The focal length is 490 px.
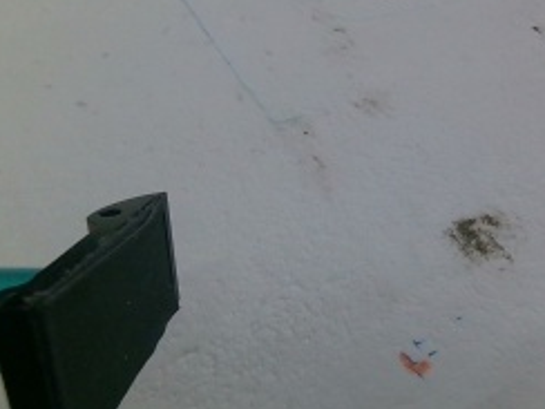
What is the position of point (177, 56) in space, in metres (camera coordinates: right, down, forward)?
(-0.040, -0.064, 0.217)

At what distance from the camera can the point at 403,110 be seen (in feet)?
0.66

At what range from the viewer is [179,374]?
0.13m

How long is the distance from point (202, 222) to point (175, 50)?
0.309 ft

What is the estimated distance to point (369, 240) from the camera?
0.16 metres

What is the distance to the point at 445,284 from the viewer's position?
15.1 cm

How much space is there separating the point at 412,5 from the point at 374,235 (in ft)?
0.52

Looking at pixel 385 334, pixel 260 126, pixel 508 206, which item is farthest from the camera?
pixel 260 126

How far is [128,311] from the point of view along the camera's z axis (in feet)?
0.26

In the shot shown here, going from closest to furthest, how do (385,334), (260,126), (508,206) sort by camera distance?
(385,334), (508,206), (260,126)

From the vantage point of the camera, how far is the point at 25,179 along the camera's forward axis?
0.17m

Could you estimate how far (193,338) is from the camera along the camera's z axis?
14.0 centimetres

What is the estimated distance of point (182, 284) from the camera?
5.91 inches

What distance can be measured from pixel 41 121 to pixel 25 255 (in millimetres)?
58

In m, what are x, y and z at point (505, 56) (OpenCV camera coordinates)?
(0.119, -0.076, 0.231)

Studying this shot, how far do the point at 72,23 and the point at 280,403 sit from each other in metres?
0.19

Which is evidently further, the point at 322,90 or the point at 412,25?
the point at 412,25

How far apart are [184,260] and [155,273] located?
6.8 centimetres

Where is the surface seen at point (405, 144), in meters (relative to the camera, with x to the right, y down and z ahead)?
(0.054, -0.024, 0.190)

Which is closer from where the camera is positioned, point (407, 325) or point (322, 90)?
point (407, 325)

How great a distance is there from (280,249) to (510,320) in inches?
3.00

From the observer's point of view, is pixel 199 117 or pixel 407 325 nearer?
pixel 407 325

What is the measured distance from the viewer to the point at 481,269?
0.15 metres
